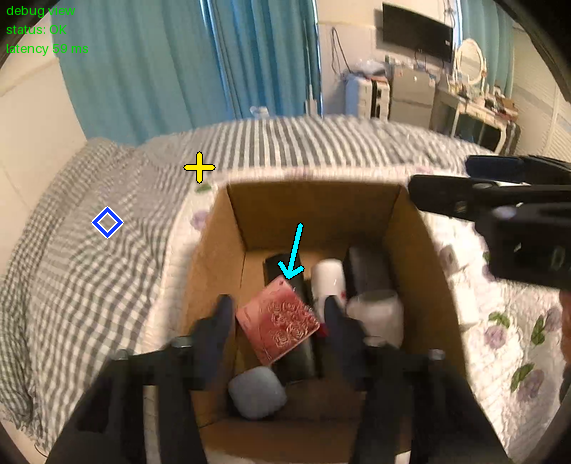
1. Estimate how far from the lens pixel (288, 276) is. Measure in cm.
24.1
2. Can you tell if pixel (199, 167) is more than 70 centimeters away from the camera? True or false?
False
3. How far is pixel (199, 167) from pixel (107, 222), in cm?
20.6
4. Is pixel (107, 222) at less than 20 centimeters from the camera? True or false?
False
